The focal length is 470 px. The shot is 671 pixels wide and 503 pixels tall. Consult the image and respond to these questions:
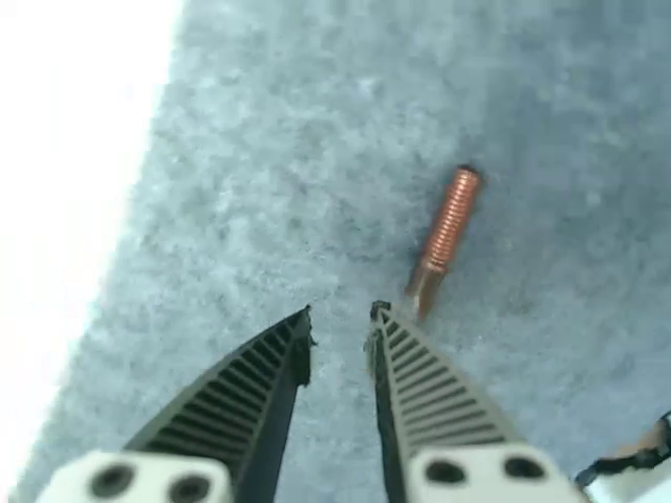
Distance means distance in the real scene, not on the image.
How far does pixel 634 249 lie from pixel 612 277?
12 millimetres

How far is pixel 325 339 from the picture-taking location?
162mm

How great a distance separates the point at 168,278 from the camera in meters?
0.14

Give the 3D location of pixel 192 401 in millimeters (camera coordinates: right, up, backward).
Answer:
(-28, -30, -93)

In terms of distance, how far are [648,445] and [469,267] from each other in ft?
0.54

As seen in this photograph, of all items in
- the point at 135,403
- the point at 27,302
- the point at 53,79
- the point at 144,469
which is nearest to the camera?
the point at 144,469

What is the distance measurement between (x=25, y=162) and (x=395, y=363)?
0.329 feet

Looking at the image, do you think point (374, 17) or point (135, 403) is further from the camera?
point (135, 403)

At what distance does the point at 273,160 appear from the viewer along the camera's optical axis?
124 millimetres

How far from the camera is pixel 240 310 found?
150mm

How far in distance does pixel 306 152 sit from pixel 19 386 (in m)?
0.12

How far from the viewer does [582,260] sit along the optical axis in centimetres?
15.8

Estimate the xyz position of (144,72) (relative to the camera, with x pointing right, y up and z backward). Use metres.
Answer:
(-0.044, 0.041, -0.108)

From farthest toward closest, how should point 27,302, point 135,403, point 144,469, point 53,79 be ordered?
point 135,403, point 27,302, point 53,79, point 144,469

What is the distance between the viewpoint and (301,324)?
0.12 m

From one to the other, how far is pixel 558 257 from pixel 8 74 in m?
0.16

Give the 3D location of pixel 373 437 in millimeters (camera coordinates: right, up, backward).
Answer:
(16, -77, -195)

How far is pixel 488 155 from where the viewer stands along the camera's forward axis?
5.21 inches

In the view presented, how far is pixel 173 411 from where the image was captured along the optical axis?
0.297ft

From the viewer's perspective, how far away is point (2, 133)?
0.11m

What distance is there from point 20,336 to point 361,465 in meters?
0.14

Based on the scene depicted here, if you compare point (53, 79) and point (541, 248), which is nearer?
point (53, 79)
